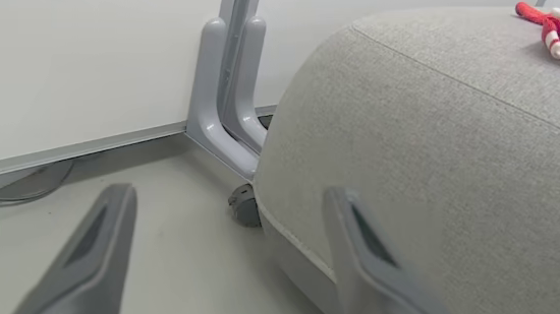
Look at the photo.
Operator: Say whether the grey partition post located at (236, 68) is located less than 0.3 meters from the camera that shot this.
Robot: Nope.
Operator: 0.3 meters — is the point at (540, 105) closer than that to the camera?
Robot: Nope.
Operator: depth check: the point at (319, 299) vs the point at (279, 288), which is farther
Tell me briefly.
Robot: The point at (279, 288) is further.
Operator: If I drew a straight line from the grey partition post located at (236, 68) to the point at (279, 288), how long would it be? Report lengths in m. A rough figure will do. Tell me briefly.
Robot: Just about 0.34 meters.
Operator: Tell me by how much the point at (157, 175) is farther from the camera than the point at (62, 54). Report lengths in m. A rough figure will do. Tell me briefly.
Robot: Something like 0.20 meters.
Operator: distance from camera to the point at (218, 261)? Report lengths in m. A rough figure will do. Tell me briefly.
Robot: Depth: 0.64 meters.
Operator: How far is the point at (152, 92) from where the picture was taken? Report lengths in m. A rough figure will do. Tell me briefly.
Robot: Looks like 0.69 meters.
